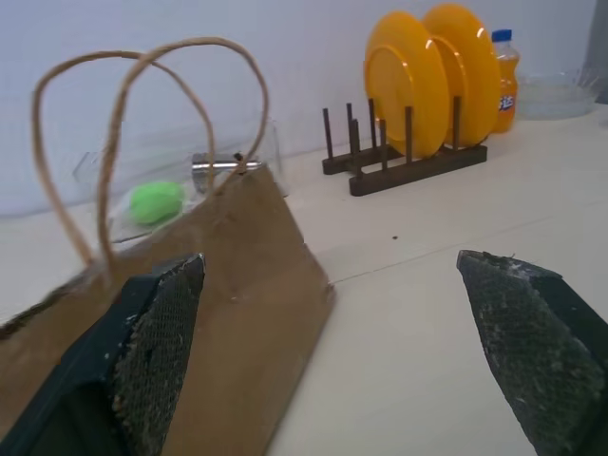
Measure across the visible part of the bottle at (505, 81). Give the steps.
True span: about 15.3 cm
Edges: (505, 29), (506, 130)
Apparent span = sqrt((506 - 505)^2 + (130 - 29)^2) = 101 px
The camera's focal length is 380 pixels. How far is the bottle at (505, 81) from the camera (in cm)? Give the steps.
Distance = focal length * true span / apparent span = 380 * 15.3 / 101 = 57.6 cm
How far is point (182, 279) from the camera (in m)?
0.088
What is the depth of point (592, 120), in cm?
61.8
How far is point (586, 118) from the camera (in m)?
0.632
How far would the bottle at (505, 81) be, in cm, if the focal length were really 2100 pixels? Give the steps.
Distance = focal length * true span / apparent span = 2100 * 15.3 / 101 = 318.1 cm
